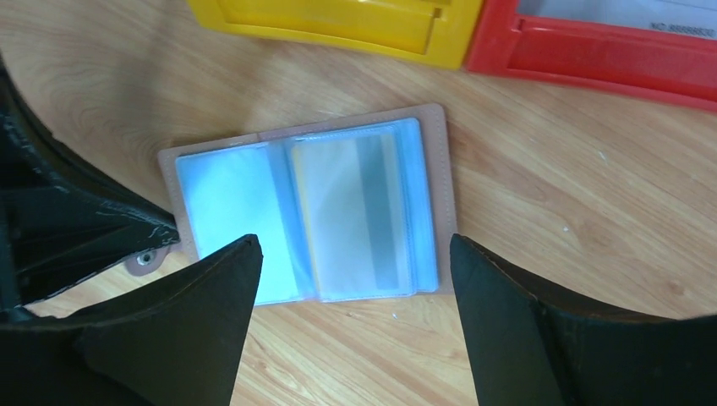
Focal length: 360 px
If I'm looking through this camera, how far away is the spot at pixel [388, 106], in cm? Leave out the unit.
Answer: 18.9
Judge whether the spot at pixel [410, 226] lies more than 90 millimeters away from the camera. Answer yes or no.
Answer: Yes
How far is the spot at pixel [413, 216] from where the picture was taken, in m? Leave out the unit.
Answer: 0.191
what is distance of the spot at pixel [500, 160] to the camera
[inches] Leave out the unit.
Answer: 7.3
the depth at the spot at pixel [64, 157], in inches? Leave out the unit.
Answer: 6.0
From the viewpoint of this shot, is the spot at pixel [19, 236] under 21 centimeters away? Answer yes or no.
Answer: Yes
